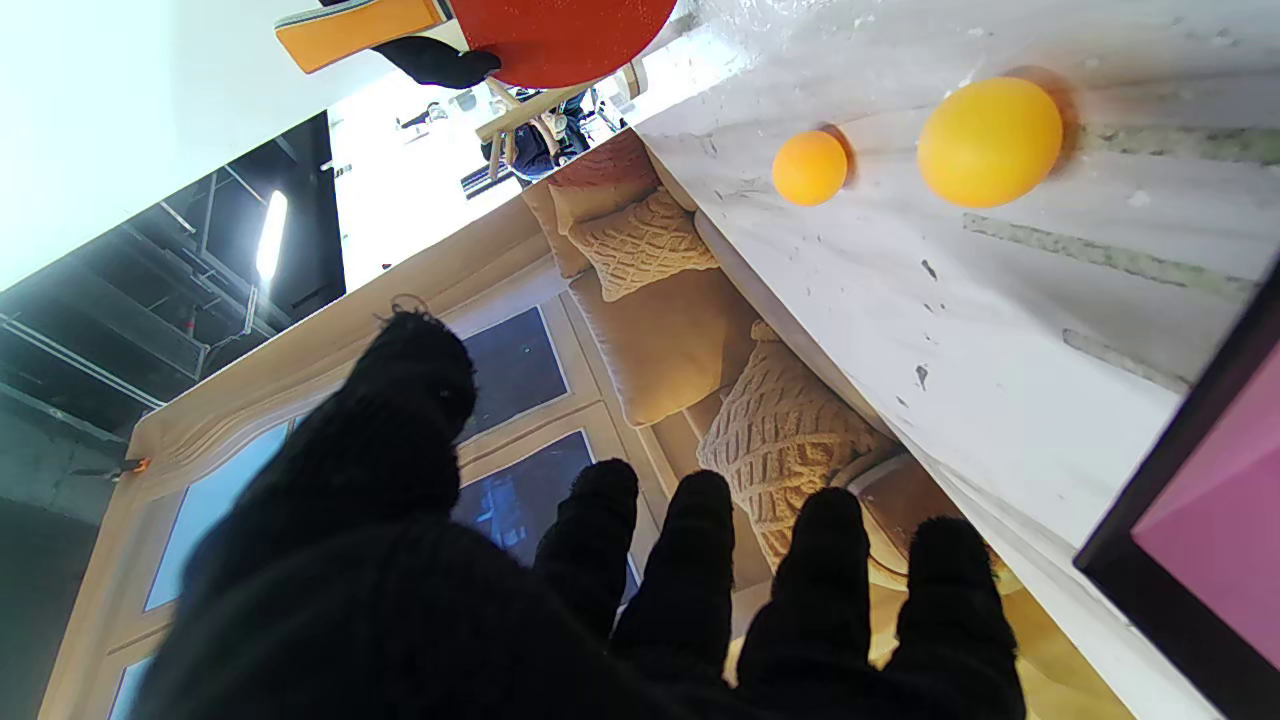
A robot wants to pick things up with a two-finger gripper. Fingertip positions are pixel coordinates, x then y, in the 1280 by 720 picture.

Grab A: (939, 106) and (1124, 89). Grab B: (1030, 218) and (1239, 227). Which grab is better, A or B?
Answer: A

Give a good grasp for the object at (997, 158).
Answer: [[981, 12], [1055, 230]]

